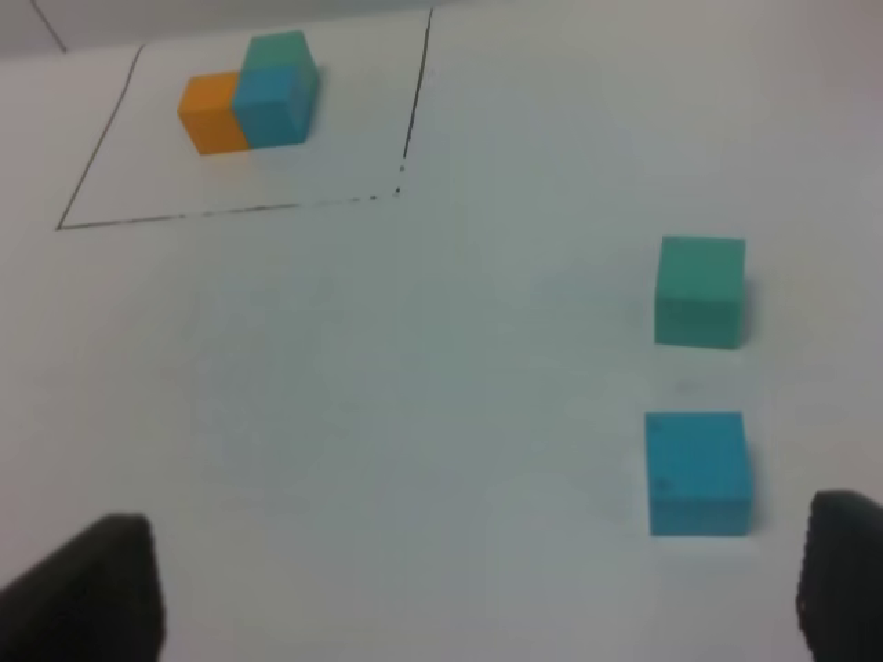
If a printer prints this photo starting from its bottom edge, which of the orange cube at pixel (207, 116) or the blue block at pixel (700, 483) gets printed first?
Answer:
the blue block
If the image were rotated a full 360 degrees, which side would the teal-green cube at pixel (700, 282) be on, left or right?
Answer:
right
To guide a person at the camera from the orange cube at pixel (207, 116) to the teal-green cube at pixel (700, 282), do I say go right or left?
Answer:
right
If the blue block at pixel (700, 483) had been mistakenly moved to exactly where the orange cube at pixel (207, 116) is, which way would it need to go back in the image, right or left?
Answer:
right
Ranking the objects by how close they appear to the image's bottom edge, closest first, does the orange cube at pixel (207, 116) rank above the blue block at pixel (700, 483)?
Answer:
no
